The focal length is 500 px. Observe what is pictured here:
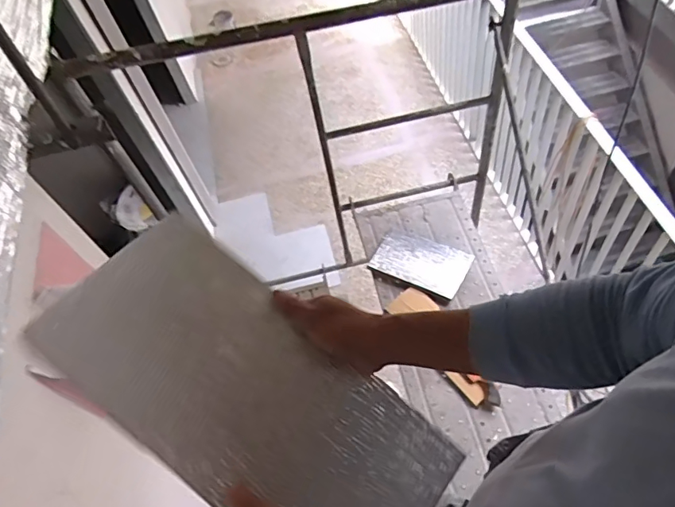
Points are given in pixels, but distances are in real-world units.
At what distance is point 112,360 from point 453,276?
48.55 inches

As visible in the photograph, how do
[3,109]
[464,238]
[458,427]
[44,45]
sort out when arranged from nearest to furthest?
[3,109] < [44,45] < [458,427] < [464,238]

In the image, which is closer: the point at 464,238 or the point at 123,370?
the point at 123,370

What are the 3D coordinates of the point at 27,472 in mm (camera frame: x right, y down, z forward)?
(-590, 423, 989)

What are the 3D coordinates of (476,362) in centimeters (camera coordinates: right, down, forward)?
(13.7, 10.8, 46.9)

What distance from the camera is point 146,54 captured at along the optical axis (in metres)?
1.32

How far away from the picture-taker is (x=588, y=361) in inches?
16.29

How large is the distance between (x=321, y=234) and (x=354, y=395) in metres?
2.34

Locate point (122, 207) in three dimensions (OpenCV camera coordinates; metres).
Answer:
(-1.072, -0.226, 2.654)

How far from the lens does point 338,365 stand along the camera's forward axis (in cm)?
54.2

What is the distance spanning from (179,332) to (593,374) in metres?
0.41

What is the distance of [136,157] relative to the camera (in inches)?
97.13

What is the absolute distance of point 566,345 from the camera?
42.0cm

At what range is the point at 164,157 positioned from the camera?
2.60 m

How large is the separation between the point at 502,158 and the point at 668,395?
2.55m

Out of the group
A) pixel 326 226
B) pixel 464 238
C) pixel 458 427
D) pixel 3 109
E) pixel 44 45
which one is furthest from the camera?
pixel 326 226

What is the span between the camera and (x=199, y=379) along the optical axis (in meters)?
0.51

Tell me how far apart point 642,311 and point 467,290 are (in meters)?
1.24

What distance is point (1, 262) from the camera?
307 mm

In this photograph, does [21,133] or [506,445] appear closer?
[21,133]

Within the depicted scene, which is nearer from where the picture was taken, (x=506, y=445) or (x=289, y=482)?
(x=289, y=482)

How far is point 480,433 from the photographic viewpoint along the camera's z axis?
1.31 metres

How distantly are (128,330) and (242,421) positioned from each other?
0.484 ft
